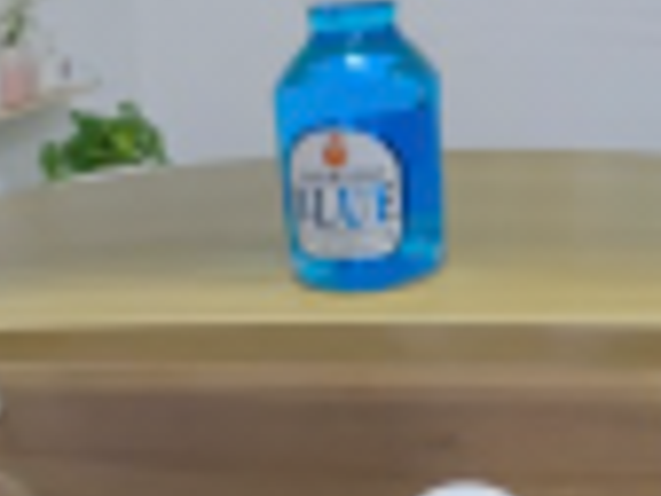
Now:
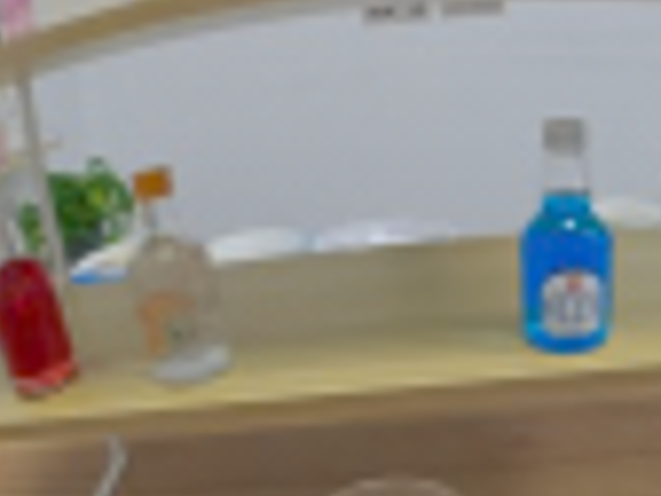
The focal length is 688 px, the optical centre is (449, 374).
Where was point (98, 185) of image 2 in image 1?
[124, 128]
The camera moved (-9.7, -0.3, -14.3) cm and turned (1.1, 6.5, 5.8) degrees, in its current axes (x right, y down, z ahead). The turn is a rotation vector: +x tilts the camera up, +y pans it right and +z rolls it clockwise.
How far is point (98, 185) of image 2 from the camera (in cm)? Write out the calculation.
Same point in image 1: (124, 128)
Lens distortion: too large to triangulate
Estimated depth ≈ 133.7 cm
